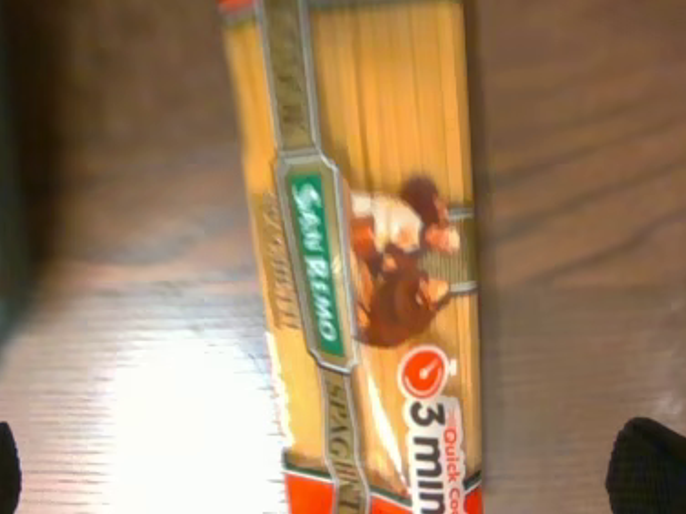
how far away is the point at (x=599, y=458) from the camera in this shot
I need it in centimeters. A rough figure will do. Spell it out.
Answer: Twenty-six centimetres.
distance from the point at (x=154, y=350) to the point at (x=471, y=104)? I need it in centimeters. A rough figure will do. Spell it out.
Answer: Seventeen centimetres.
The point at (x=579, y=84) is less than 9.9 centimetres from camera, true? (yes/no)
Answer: No.
